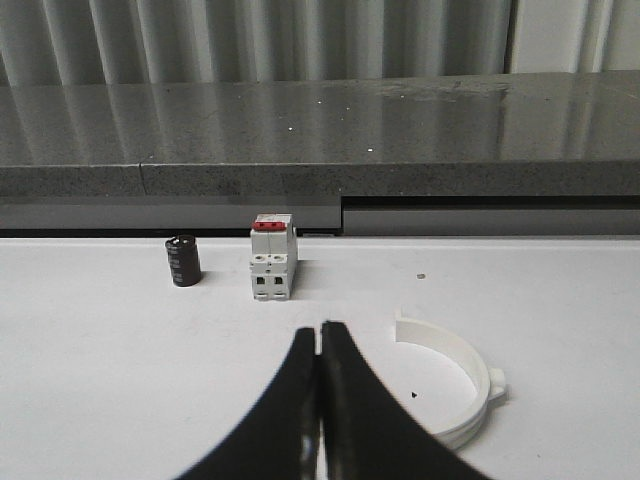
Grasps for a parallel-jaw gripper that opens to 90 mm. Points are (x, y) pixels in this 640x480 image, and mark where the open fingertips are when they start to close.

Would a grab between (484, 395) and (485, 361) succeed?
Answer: No

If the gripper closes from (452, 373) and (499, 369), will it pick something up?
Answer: Yes

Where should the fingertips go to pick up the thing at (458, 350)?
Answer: [[447, 370], [487, 361]]

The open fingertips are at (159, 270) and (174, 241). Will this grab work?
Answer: No

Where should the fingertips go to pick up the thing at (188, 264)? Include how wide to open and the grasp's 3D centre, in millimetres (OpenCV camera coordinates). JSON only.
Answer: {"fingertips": [[159, 271], [210, 262]], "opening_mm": 50, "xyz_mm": [-135, 40, 509]}

